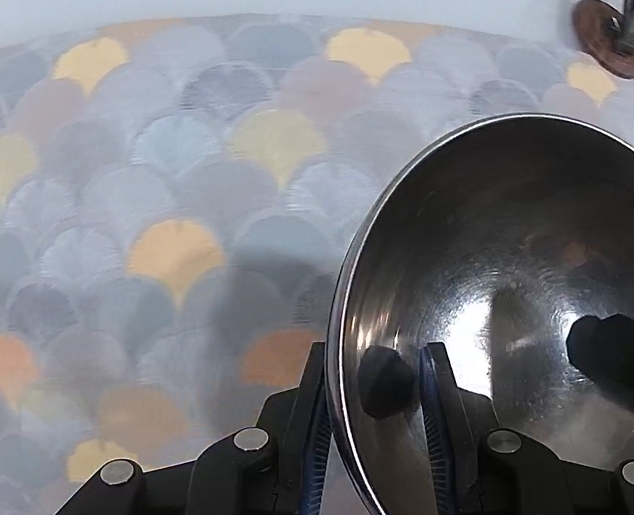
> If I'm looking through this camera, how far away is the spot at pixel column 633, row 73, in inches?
11.6
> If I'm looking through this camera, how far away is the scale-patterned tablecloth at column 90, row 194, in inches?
9.6
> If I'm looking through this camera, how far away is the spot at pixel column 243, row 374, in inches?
9.8
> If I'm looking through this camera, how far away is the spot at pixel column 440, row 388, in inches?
3.8
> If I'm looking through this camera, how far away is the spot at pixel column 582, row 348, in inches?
5.3
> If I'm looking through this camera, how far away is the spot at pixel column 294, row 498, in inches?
2.8
